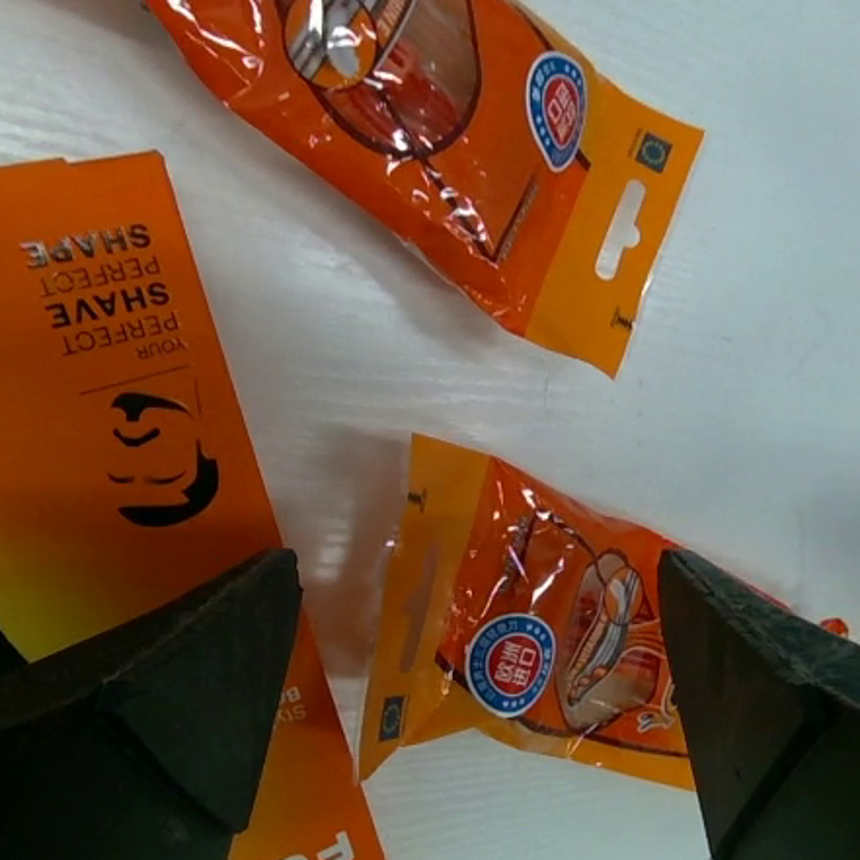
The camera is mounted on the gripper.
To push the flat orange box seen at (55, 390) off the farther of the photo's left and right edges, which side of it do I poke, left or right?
Left.
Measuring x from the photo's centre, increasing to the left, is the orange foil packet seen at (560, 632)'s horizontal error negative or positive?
Negative.
